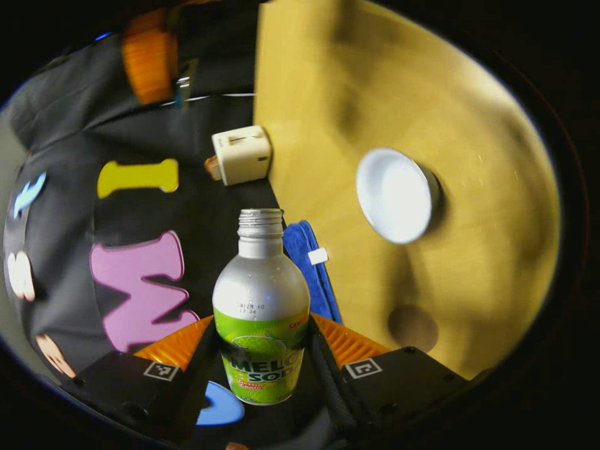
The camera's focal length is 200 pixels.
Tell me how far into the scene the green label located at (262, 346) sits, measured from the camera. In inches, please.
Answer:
Roughly 3.5 inches.
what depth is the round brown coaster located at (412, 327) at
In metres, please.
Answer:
About 0.206 metres from the camera.
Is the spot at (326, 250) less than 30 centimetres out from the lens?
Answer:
No.
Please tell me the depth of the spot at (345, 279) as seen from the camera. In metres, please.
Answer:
Somewhere near 0.366 metres.
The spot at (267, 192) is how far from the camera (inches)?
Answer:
I'd say 23.9 inches.
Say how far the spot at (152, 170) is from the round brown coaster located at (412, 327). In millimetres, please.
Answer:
About 762 millimetres apart.
